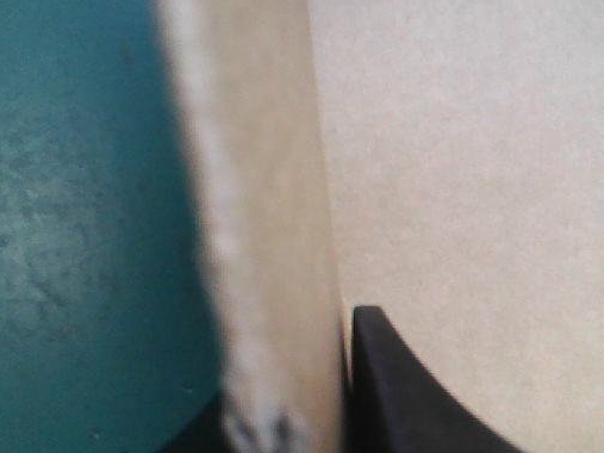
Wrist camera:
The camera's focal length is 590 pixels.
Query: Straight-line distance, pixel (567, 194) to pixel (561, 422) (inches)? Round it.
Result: 3 in.
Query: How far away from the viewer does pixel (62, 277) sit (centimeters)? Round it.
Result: 16 cm.
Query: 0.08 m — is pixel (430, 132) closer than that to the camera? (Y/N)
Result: N.
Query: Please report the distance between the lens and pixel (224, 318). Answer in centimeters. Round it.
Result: 16 cm.
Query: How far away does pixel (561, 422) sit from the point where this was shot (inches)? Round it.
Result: 7 in.
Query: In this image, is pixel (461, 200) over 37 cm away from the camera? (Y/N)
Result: N.
